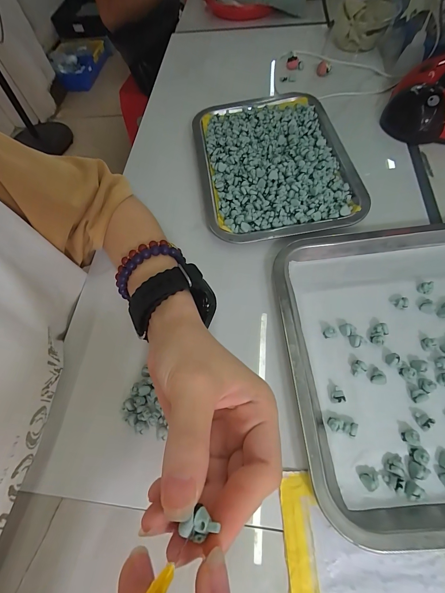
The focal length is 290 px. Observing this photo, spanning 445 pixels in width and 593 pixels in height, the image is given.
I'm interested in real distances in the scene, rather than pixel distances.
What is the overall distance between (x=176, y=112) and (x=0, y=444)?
1.06 meters

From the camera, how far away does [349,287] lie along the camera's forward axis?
0.31m

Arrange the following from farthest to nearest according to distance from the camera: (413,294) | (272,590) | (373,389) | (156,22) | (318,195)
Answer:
(156,22) → (318,195) → (413,294) → (373,389) → (272,590)

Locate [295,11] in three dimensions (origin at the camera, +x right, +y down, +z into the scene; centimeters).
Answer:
(17.0, -66.0, 63.9)

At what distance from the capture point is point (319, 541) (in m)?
0.22

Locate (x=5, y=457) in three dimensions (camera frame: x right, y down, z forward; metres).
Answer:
(-0.140, 0.104, 0.188)

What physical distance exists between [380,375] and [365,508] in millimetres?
102

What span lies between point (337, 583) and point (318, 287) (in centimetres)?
23.4

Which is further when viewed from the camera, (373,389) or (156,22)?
(156,22)

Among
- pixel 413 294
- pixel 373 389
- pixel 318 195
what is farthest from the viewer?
pixel 318 195

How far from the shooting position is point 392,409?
25.4 cm

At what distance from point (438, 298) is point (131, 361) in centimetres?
31.8

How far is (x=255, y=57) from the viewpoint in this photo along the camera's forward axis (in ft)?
2.30

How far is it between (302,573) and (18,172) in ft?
1.17

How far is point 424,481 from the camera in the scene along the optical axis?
8.97 inches

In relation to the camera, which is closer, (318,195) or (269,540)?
(269,540)

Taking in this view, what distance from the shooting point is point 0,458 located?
7.19 inches

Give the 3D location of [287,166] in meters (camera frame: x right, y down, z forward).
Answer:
(0.082, -0.165, 0.357)

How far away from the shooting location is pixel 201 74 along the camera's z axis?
750mm

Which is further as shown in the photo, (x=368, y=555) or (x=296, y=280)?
(x=296, y=280)

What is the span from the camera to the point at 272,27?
0.63 m

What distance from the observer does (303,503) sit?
232mm

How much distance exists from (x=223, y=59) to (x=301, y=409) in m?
0.81
